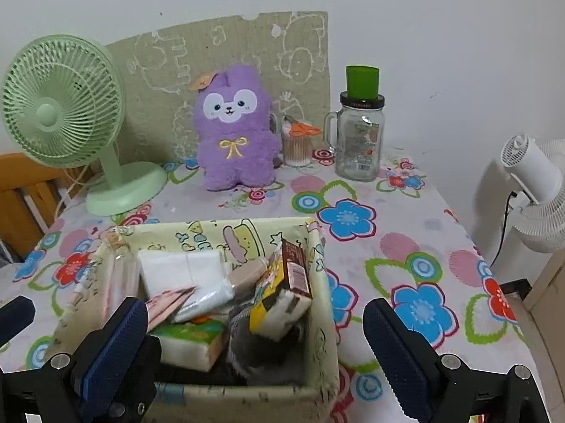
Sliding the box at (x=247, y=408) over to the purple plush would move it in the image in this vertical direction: up.
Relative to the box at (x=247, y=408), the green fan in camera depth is farther.
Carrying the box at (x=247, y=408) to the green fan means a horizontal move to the left in the frame.
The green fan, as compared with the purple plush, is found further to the left in the image.
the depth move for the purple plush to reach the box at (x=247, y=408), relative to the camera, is closer
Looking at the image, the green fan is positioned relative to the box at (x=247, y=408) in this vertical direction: up.
